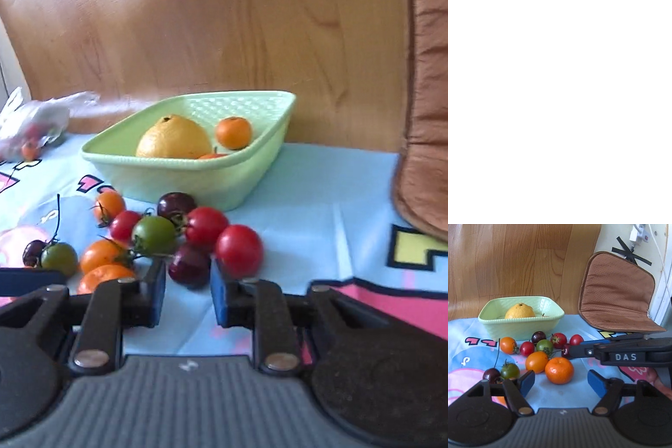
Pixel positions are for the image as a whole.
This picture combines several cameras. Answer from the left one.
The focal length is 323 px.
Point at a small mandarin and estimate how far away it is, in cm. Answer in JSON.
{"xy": [233, 132], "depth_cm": 30.6}
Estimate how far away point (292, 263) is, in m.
0.174
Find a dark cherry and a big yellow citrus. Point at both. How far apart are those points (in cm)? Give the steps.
Dark cherry: at (189, 266), depth ≈ 17.4 cm
Big yellow citrus: at (173, 140), depth ≈ 24.6 cm
Difference in the image plane ≈ 8.1 cm
Depth difference = 24.6 − 17.4 = 7.2 cm
Total distance = √(difference in the image plane² + depth difference²) = √(8.1² + 7.2²) = 10.8 cm
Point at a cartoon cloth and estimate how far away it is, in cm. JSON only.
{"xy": [344, 215], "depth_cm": 19.6}
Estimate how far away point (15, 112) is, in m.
0.464
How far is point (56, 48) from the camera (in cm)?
51.1
